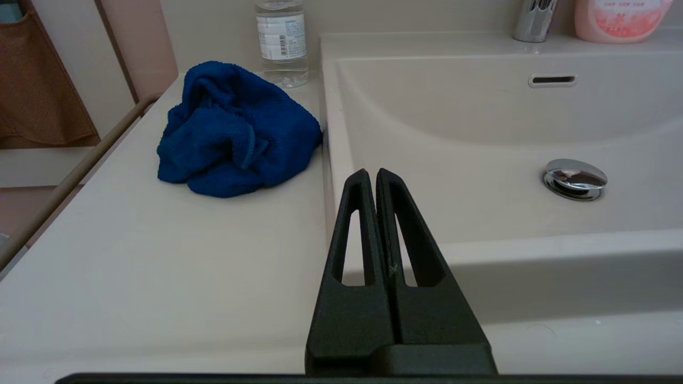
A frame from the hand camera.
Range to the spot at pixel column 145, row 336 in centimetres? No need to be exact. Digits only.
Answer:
20
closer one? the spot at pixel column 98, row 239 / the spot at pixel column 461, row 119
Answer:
spot at pixel column 98, row 239
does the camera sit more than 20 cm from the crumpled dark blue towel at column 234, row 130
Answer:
Yes.
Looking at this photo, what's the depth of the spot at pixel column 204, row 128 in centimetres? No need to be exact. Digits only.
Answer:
27
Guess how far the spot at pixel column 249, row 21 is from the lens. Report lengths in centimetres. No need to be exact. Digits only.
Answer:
51
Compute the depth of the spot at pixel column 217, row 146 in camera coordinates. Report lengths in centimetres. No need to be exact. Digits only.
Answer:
27
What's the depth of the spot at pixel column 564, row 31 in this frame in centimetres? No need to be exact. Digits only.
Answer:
53
